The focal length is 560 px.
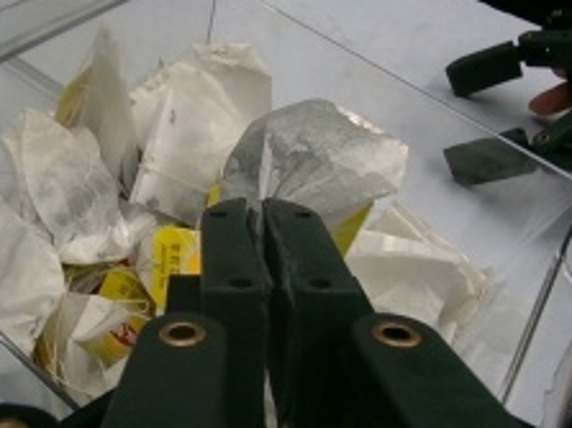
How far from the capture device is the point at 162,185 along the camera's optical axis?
7.00 inches

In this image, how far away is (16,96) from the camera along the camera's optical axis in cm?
15.4

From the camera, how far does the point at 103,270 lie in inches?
6.55

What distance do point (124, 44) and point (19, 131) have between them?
1.82 inches

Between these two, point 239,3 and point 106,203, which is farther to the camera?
point 239,3

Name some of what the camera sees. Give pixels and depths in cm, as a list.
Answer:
- tea bags (80, 188): 16.8 cm

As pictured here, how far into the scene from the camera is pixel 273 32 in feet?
0.66

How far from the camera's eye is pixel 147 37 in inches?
7.43

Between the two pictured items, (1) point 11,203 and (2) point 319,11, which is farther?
(2) point 319,11

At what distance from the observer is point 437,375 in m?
0.07

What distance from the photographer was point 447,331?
0.571 ft

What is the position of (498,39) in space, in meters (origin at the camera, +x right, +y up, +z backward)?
(0.157, 0.131, -0.447)

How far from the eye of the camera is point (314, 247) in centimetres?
9.0

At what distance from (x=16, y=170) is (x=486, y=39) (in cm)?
38.2

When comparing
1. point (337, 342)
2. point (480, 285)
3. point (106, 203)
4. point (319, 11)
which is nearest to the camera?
point (337, 342)

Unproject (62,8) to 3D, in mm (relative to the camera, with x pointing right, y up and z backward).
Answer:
(-63, 59, -151)

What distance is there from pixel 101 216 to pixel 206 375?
0.372 ft

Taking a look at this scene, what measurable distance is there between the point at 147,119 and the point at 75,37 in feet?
0.12
